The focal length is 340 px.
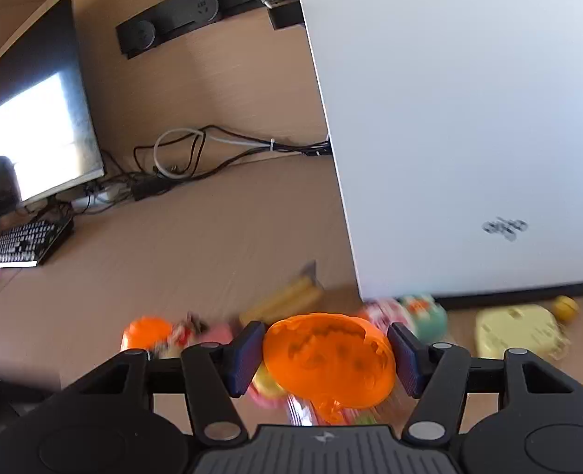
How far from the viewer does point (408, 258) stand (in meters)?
0.230

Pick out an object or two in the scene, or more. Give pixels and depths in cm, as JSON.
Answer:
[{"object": "desk", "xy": [173, 253], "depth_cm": 46.3}, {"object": "orange shell", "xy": [328, 361], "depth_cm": 11.0}]

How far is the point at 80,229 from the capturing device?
68.1 centimetres

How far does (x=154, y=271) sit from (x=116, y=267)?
0.092 m

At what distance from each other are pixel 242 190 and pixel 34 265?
0.462m

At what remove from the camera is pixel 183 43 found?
0.592 m

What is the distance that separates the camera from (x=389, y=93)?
0.173m

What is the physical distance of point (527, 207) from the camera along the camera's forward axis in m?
0.184

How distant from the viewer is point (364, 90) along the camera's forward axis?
177 mm

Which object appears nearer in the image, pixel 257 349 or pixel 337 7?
pixel 257 349

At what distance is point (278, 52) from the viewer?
1.843 feet

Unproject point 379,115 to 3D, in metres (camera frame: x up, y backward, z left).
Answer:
(0.068, -0.182, -0.048)

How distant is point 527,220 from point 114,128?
2.738 ft

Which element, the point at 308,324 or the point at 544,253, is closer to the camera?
the point at 308,324

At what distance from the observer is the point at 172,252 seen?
0.467 metres

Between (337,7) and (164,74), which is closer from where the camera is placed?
(337,7)

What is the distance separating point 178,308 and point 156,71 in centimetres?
53.1

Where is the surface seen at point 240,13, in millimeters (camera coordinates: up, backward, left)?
(403, -534, 101)
